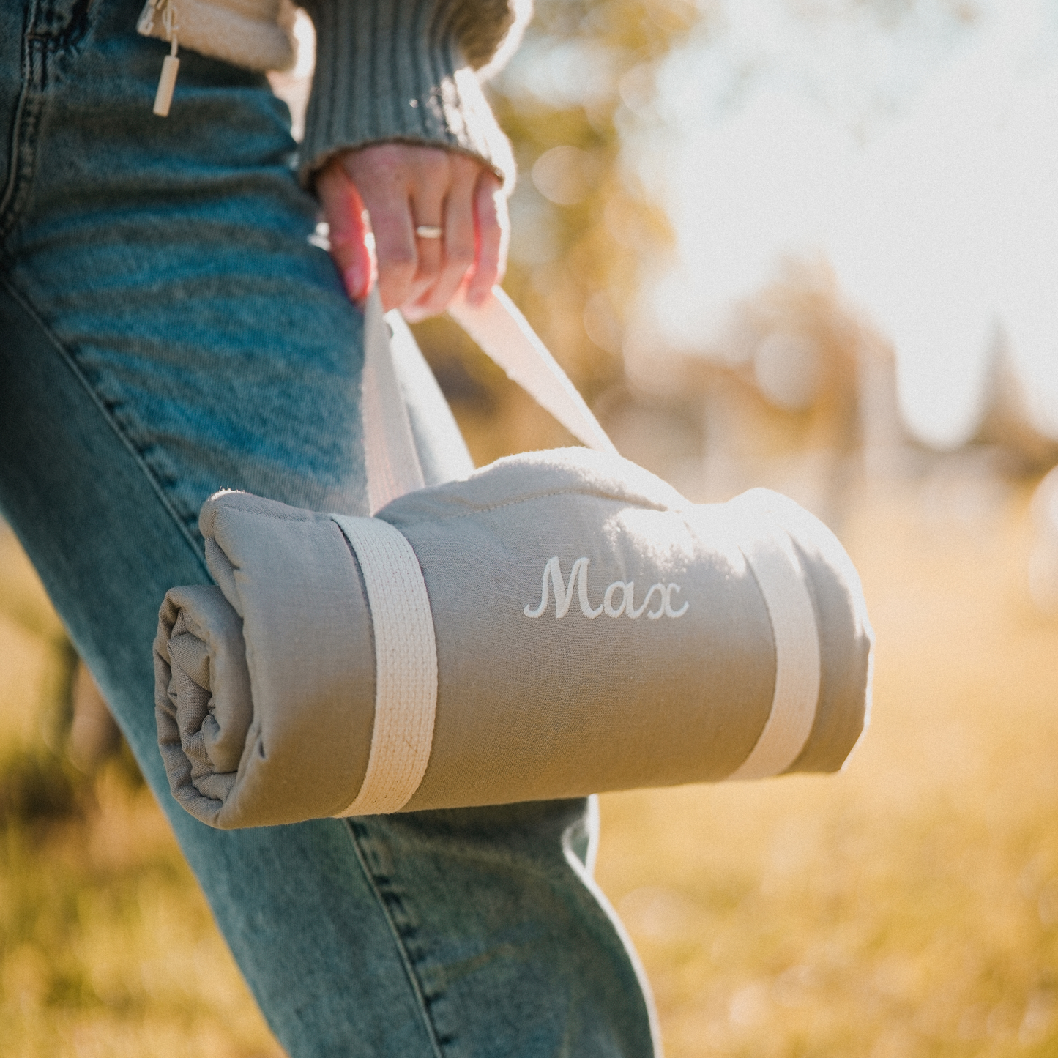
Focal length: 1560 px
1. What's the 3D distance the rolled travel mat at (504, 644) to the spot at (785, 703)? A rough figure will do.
Just about 16 cm.
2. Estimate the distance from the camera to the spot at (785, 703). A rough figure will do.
Somewhere near 78 cm.
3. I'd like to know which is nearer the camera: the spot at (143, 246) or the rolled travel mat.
the rolled travel mat
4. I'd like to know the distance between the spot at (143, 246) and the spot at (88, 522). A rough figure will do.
Estimated: 15 cm.
